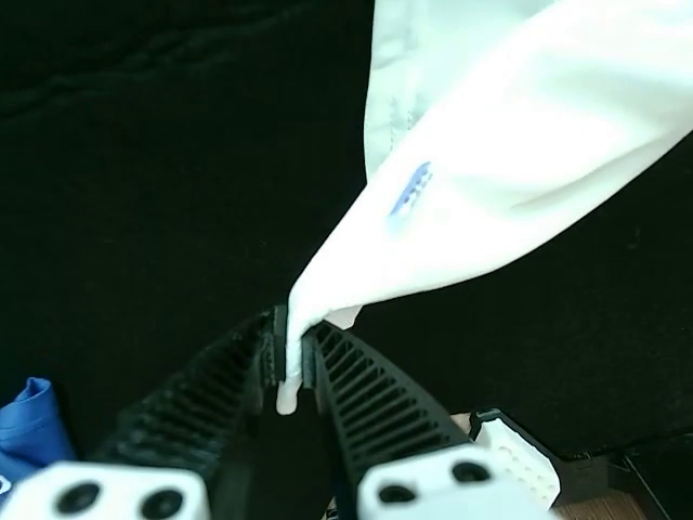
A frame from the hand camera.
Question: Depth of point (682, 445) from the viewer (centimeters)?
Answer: About 25.3 cm.

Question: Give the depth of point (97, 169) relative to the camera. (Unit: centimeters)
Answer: Approximately 19.5 cm.

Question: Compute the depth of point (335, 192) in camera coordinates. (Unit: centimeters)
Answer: Roughly 19.9 cm.

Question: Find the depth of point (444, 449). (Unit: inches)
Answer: It's roughly 3.3 in from the lens.

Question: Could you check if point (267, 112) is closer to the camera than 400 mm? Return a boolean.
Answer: true

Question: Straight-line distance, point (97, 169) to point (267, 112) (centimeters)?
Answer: About 7.1 cm apart.

